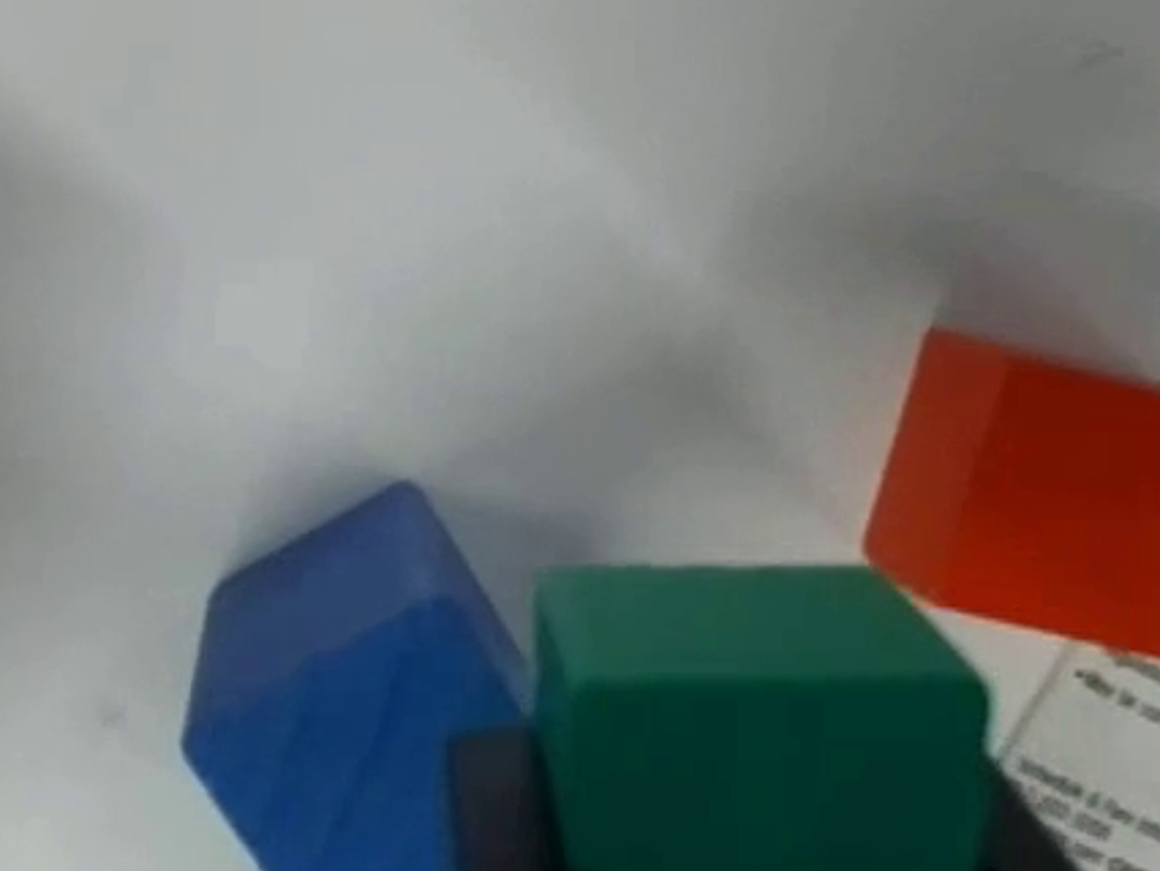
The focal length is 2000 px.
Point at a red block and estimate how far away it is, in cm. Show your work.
Location: (1071, 499)
Edges: (1022, 629), (1091, 372)
Apparent size = √((1091 − 1022)² + (629 − 372)²) = 266 px
True size ≈ 2.9 cm
Depth = focal length × true size / apparent size = 2000 × 2.9 / 266 = 21.8 cm
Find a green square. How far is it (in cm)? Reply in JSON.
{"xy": [777, 845], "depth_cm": 14.2}
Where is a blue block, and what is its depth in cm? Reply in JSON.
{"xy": [349, 709], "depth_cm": 18.8}
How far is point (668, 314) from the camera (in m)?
0.237
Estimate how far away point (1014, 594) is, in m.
0.217
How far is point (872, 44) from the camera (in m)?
0.229
